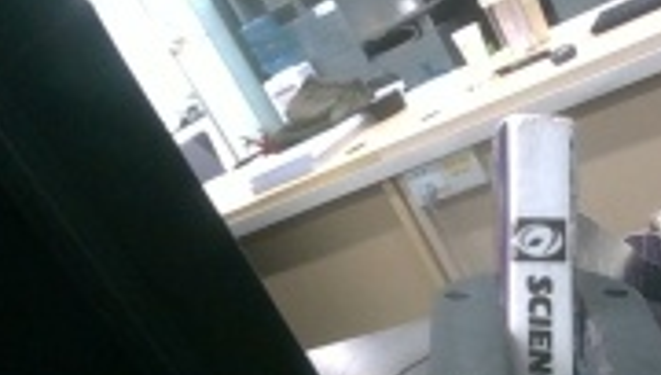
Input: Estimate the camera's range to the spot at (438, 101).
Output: 1.80 metres
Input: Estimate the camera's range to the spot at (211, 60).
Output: 4.85 metres
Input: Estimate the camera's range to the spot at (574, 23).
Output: 1.81 metres
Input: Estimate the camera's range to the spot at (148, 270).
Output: 1.60 metres
